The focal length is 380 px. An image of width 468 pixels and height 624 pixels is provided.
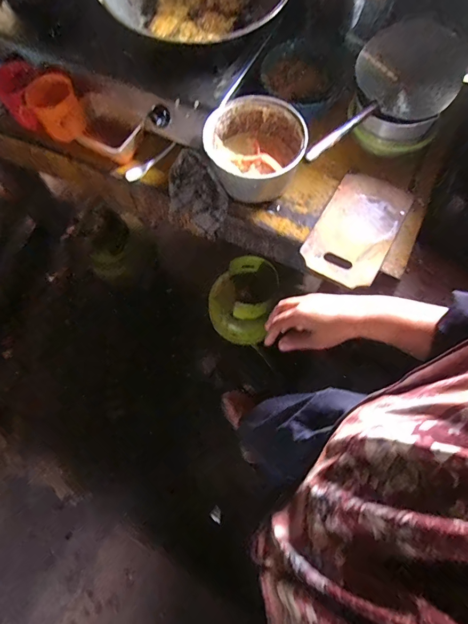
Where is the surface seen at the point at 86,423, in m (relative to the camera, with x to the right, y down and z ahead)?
(-0.533, 0.402, 1.352)

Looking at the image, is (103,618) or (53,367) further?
(53,367)

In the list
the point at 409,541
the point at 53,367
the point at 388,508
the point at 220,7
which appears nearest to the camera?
the point at 409,541

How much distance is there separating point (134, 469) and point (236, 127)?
1.155m

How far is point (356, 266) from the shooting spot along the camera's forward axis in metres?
0.747

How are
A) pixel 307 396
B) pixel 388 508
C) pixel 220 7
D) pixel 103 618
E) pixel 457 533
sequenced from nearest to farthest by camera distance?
1. pixel 457 533
2. pixel 388 508
3. pixel 307 396
4. pixel 220 7
5. pixel 103 618

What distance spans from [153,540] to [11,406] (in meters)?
0.679

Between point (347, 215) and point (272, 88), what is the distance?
0.386 metres

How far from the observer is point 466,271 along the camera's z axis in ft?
3.205

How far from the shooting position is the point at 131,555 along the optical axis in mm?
1197

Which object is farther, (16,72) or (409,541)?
(16,72)

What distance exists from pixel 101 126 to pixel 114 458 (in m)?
1.059

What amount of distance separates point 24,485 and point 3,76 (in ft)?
3.890

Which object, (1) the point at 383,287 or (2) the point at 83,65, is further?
(2) the point at 83,65

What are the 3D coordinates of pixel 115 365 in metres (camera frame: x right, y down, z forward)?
(-0.455, 0.204, 1.447)

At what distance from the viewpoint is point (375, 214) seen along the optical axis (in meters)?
0.798

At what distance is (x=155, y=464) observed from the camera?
1.376 metres

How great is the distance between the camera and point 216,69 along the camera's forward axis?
0.812 m

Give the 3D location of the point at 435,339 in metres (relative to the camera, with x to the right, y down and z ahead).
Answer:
(0.217, 0.029, 0.403)

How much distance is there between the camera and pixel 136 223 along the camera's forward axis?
1.322 meters

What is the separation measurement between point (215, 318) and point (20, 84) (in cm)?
80.1

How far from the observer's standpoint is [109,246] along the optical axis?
1331 mm

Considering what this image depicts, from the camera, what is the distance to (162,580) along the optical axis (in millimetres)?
1200
